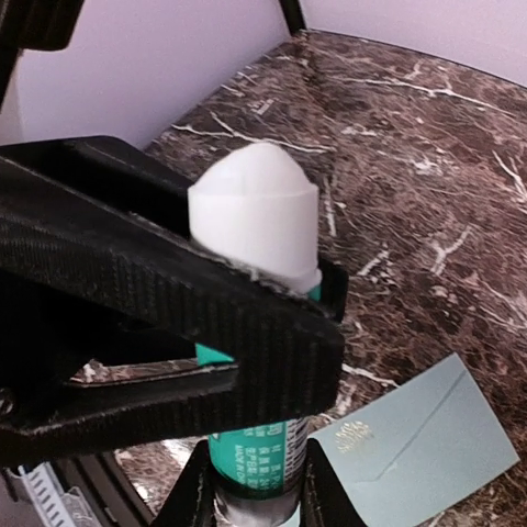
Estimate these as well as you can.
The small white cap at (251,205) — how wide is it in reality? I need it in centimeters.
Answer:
2.1
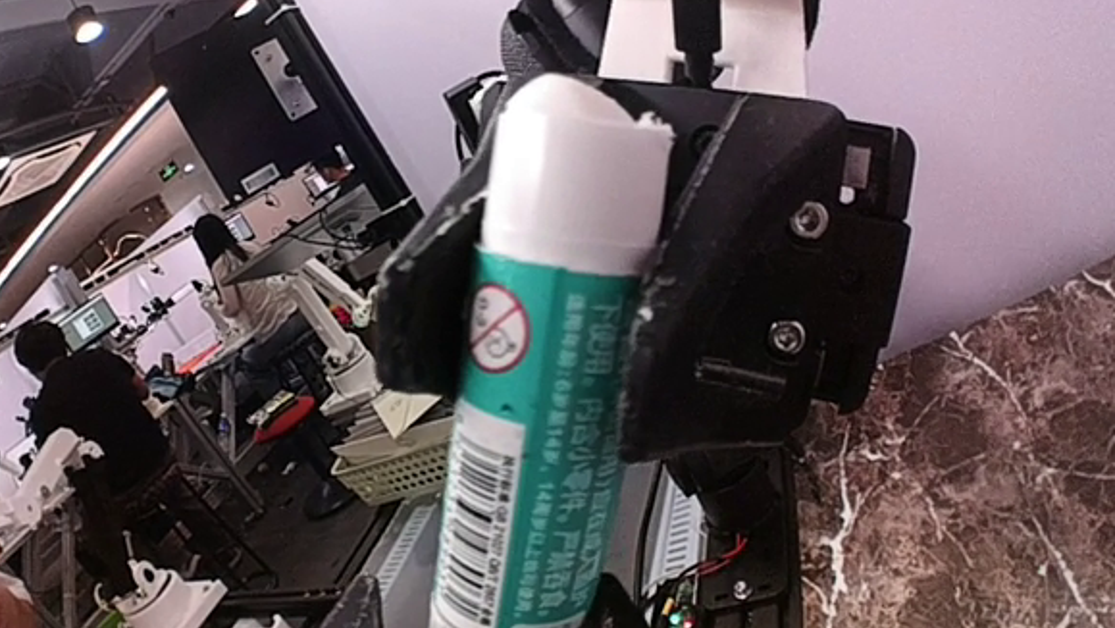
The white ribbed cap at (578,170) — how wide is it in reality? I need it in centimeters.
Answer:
2.0
